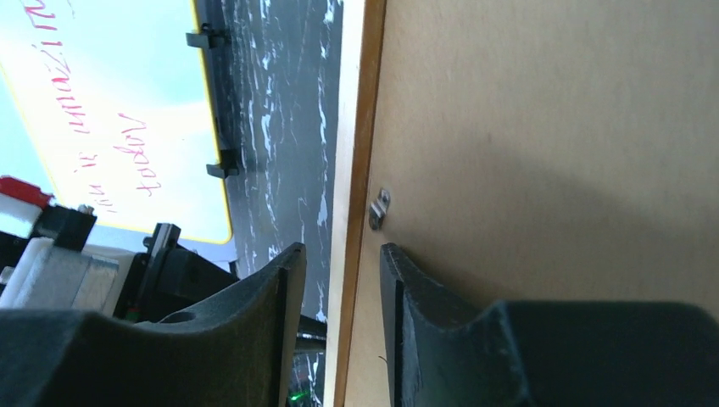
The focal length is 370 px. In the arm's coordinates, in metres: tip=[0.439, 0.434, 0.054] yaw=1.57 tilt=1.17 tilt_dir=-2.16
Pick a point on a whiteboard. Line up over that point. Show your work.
Whiteboard: at (103, 69)
Going straight down, the gripper lands at: (381, 241)
Gap right in the image ≈ -0.417 m
Gap up in the image ≈ 0.079 m
Image right, in the arm's axes = (cos(yaw), sin(yaw)) = (cos(1.57), sin(1.57)) = (0.001, 1.000)
Image up, in the arm's axes = (-sin(yaw), cos(yaw)) = (-1.000, 0.001)
Move = gap right × image right + gap up × image up = -0.417 × (0.001, 1.000) + 0.079 × (-1.000, 0.001) = (-0.079, -0.417) m
New position = tip + move = (0.439, 0.434) + (-0.079, -0.417) = (0.360, 0.017) m
Distance to move = √((-0.079)² + (-0.417)²) = 0.424 m
Already lined up (within 0.02 m)? 0.424 ≥ 0.02, so no
